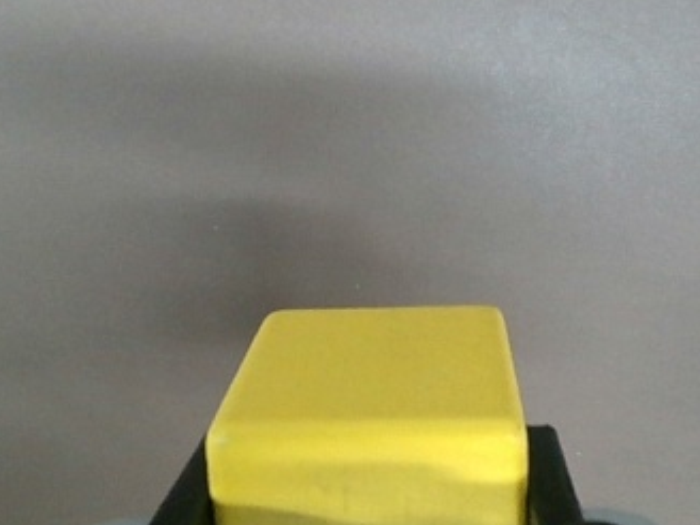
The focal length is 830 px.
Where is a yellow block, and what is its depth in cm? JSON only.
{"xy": [366, 442], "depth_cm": 12.7}
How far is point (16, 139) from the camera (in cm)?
32.7
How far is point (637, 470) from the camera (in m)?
0.343
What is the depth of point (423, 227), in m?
0.331
